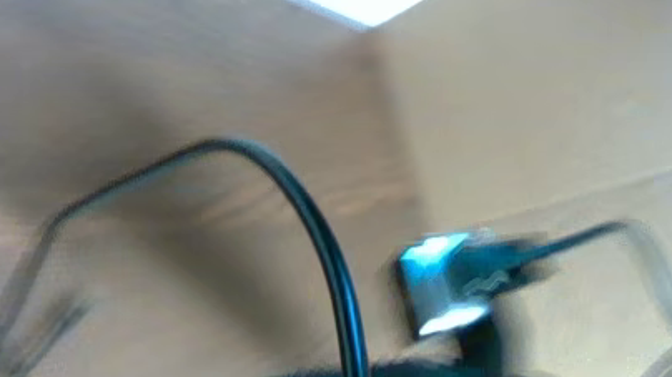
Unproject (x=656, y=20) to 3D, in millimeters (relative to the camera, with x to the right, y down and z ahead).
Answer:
(446, -234, 743)

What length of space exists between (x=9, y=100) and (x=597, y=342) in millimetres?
813

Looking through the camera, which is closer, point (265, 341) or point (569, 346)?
point (265, 341)

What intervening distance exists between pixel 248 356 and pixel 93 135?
0.871 feet

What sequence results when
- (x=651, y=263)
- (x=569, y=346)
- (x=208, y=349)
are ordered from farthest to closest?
1. (x=569, y=346)
2. (x=651, y=263)
3. (x=208, y=349)

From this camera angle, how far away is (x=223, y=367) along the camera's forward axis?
1.758 feet

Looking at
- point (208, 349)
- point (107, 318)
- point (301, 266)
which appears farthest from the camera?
point (301, 266)

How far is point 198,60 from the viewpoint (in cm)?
64.4

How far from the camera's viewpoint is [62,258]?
0.445m

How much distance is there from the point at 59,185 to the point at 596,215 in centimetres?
71.0

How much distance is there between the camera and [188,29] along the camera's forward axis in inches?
25.50

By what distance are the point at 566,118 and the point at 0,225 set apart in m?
0.738

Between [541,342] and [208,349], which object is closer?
[208,349]

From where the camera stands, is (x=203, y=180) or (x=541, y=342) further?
(x=541, y=342)

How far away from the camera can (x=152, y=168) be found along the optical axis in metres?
0.544

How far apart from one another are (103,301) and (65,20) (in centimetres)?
26.1

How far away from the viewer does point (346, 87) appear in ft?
2.977

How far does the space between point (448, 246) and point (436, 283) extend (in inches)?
0.77

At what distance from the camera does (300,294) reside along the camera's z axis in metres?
0.661

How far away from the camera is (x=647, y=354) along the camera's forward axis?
0.756 metres

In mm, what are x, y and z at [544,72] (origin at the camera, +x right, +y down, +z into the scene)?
(324, -180, 835)

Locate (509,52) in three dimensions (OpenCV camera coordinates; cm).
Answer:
(27.8, -21.7, 86.6)

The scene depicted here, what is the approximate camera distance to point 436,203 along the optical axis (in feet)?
3.104
